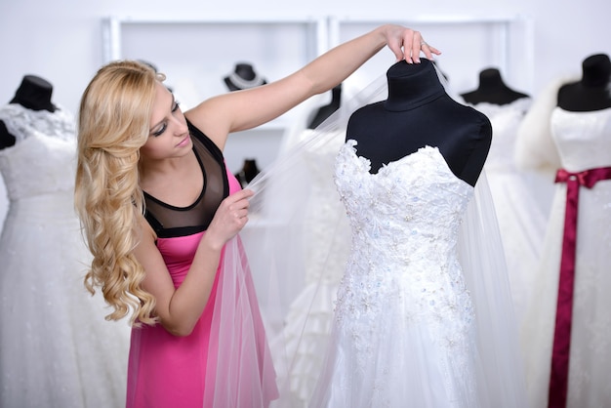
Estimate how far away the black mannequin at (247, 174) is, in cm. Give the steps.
Edge pixels: (237, 180), (256, 161)
True span ~ 14.9 cm
Apparent span = sqrt((256 - 237)**2 + (180 - 161)**2) = 27 px
Focal length ~ 750 px
Depth = focal length * true span / apparent span = 750 * 14.9 / 27 = 413.9 cm
